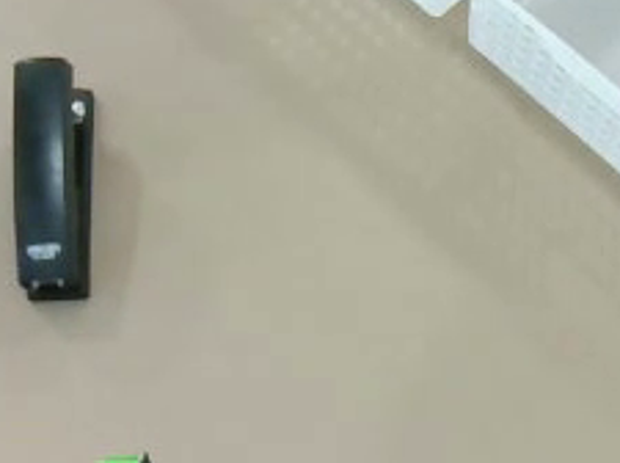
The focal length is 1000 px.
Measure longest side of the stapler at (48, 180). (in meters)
Around 0.12 meters long.
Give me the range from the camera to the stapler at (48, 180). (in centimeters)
I'd estimate 47 centimeters.
